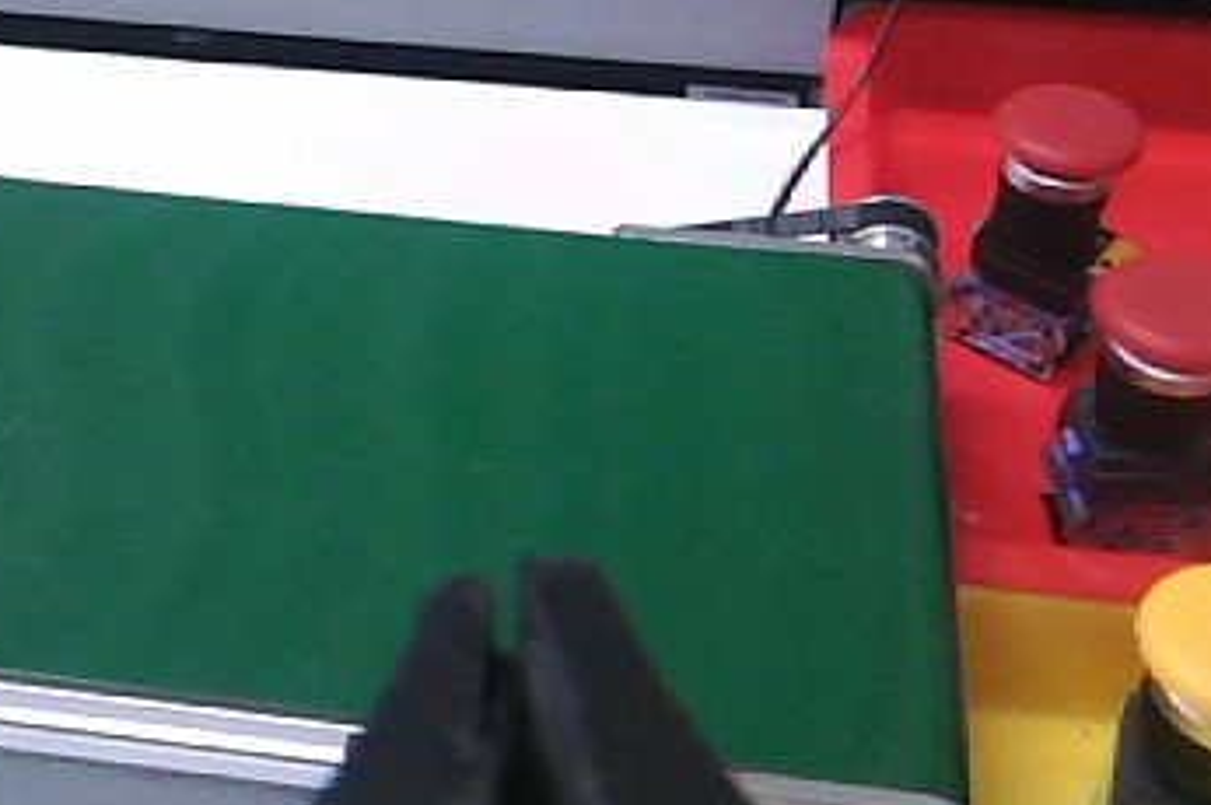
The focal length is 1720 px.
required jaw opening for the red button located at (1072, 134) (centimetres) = 3
